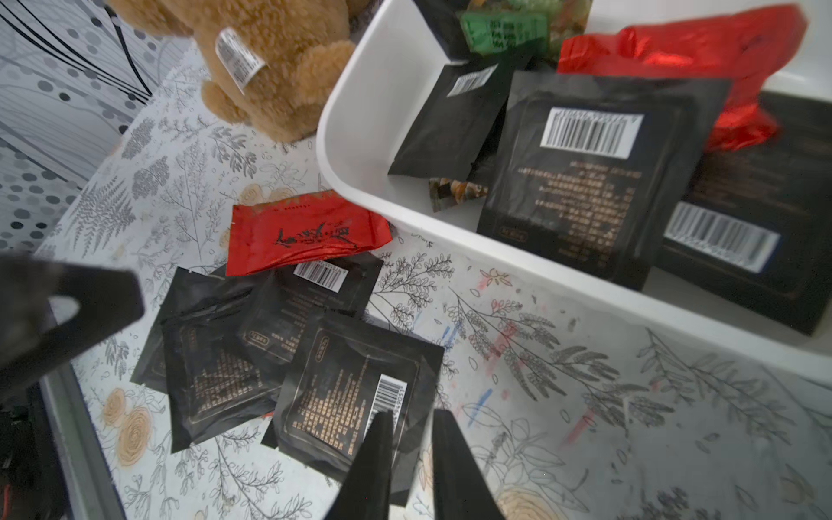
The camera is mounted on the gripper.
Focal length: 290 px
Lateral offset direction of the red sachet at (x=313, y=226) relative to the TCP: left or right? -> left
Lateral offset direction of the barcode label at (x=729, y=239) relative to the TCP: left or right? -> right
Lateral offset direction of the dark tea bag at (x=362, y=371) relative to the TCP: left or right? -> left
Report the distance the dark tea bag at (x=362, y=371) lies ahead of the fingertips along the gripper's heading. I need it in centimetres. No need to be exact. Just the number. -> 6
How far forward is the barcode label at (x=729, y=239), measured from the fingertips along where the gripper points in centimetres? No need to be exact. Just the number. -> 4
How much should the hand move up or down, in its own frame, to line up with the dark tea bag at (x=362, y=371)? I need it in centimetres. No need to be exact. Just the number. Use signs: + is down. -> 4
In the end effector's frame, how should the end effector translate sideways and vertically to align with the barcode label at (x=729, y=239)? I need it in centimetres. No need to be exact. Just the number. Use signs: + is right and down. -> (12, -4)
